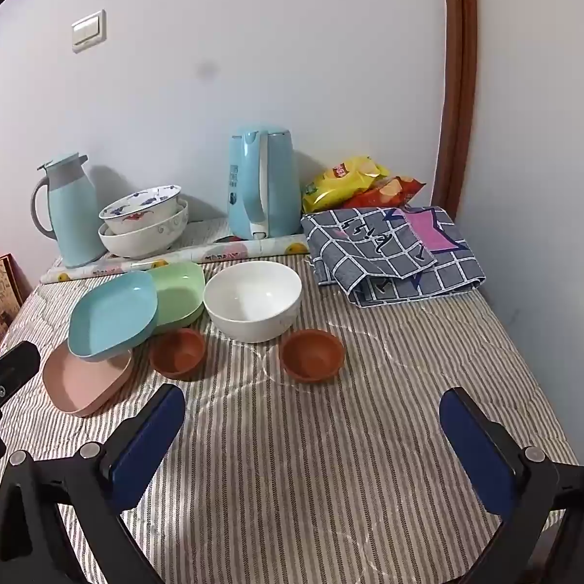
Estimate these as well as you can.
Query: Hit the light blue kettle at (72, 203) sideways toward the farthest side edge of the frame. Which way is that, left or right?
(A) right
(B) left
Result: A
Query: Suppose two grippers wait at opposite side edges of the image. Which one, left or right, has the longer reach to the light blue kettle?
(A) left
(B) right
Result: B
